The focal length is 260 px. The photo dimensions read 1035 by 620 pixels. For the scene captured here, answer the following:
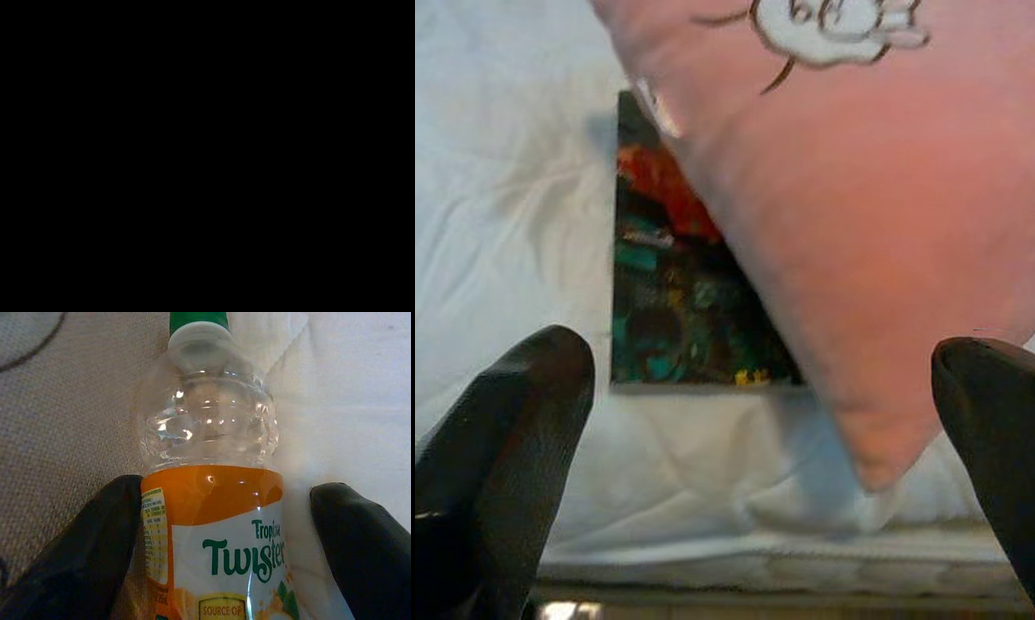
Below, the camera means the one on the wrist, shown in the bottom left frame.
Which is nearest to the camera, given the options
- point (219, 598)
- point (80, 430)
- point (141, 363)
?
point (219, 598)

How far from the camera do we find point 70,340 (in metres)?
0.090

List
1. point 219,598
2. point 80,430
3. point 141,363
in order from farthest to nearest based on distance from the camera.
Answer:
1. point 141,363
2. point 80,430
3. point 219,598

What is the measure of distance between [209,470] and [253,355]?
8.8 centimetres

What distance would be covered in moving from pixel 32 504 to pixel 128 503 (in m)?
0.028

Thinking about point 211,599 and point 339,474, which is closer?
point 211,599

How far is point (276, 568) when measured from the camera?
0.255 feet

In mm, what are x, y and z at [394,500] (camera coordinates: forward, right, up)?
(96, 69, -13)

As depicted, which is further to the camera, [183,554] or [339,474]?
[339,474]

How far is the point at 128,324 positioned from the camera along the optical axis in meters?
0.111

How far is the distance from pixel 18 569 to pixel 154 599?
39 millimetres

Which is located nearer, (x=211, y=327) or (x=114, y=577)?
(x=114, y=577)

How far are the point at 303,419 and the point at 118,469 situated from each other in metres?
0.082

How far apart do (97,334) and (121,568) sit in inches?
3.35

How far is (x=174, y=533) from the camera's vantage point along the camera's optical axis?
76mm

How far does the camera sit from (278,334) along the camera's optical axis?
137 mm

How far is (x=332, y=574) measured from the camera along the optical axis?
0.305ft

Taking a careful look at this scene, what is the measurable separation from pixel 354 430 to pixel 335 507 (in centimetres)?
4.3

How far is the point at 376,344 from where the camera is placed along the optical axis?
11.7 centimetres

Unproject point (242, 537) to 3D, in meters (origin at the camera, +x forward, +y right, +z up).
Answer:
(0.074, 0.010, -0.020)

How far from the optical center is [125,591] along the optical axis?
0.093 metres

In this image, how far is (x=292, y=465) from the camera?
0.367 feet

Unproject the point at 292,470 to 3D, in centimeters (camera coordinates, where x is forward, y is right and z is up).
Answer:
(11.1, 3.5, -0.2)
